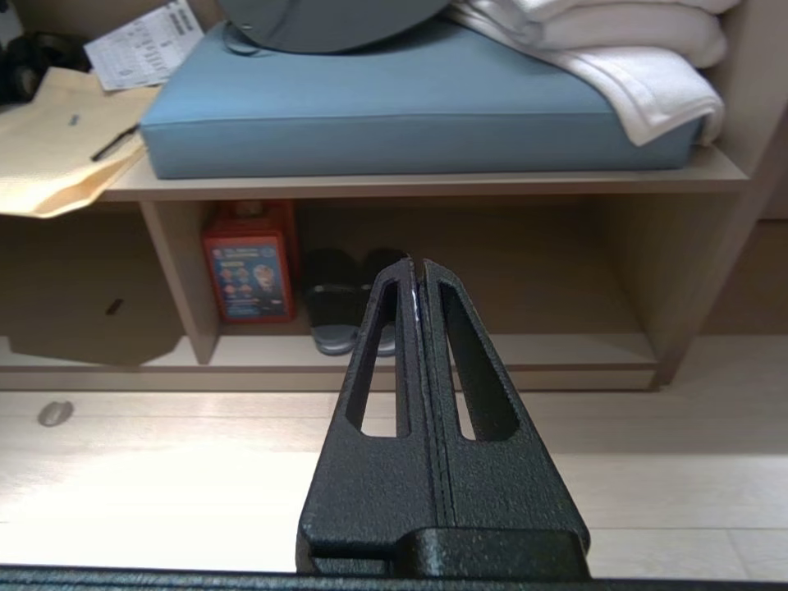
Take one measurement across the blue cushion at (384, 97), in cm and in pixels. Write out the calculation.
Real span ≈ 56.7 cm
Edge pixels: (155, 102), (599, 94)
Span in the image = √((599 − 155)² + (102 − 94)²) = 444 px
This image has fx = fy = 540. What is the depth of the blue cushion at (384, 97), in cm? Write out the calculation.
Depth = focal length × real span ÷ span in the image = 540 × 56.7 ÷ 444 = 69.0 cm
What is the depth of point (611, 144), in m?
0.677
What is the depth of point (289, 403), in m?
0.960
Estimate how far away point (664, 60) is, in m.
0.690
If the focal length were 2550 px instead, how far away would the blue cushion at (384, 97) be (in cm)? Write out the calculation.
Depth = focal length × real span ÷ span in the image = 2550 × 56.7 ÷ 444 = 325.6 cm
